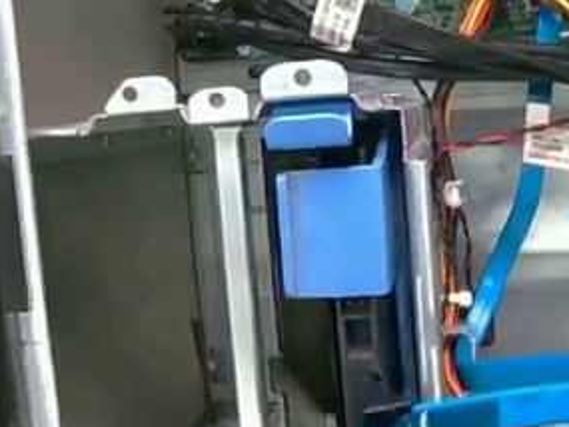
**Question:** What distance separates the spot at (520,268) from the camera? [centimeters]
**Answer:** 31.2 centimeters.

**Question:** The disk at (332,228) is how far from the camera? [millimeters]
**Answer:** 161 millimeters.

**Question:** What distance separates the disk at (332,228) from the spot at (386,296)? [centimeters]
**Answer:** 1.9 centimeters.

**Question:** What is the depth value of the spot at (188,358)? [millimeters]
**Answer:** 311 millimeters.

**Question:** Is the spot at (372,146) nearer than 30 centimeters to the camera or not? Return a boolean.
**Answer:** True

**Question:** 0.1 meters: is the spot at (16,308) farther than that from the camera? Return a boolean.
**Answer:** True

